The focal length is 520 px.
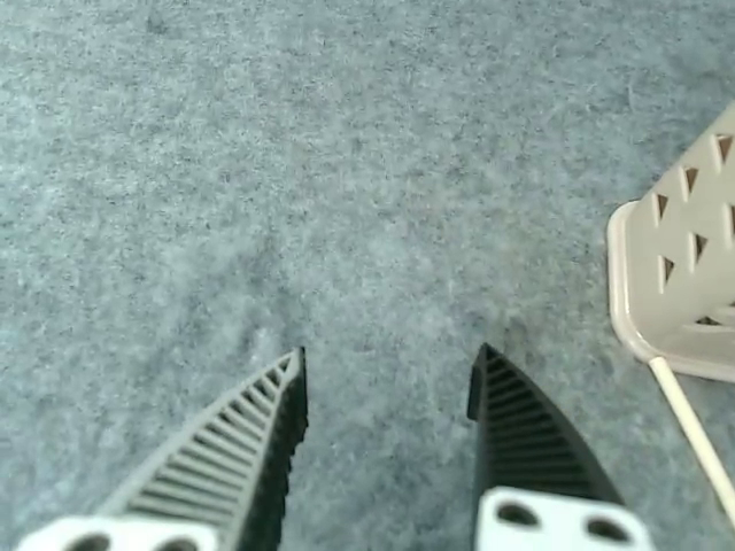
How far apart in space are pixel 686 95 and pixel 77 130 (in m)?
0.276

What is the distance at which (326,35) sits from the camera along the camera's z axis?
0.821 feet

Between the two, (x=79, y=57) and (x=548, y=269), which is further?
(x=79, y=57)

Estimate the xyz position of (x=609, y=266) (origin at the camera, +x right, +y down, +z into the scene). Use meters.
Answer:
(0.093, -0.004, 0.198)

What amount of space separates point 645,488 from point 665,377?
0.039m

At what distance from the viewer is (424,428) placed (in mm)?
170

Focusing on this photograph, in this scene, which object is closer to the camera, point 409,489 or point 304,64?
point 409,489

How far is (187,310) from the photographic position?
0.183 m

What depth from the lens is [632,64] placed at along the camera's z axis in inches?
10.07

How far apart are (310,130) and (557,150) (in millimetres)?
108

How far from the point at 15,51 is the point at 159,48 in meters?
0.064

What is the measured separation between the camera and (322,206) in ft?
0.675

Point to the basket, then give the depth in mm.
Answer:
[678, 264], 165 mm

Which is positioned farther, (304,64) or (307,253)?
(304,64)

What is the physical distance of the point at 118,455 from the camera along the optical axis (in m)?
0.161

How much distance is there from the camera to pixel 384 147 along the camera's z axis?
22.1 centimetres

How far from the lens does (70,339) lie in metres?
0.176

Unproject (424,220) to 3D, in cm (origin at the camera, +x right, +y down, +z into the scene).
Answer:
(2.3, -2.2, 20.6)
